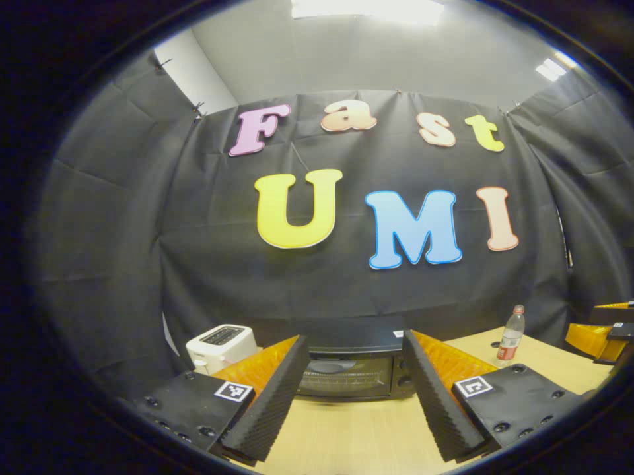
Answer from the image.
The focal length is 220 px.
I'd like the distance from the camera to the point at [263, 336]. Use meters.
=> 0.705 m
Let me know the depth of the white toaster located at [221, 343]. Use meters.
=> 0.455 m
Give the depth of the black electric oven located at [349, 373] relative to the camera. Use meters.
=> 0.358 m
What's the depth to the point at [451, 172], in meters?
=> 0.732 m
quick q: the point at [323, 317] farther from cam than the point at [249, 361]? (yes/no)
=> yes
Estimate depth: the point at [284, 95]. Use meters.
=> 1.032 m
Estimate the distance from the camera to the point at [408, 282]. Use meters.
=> 0.674 m
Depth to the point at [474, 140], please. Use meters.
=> 0.745 m
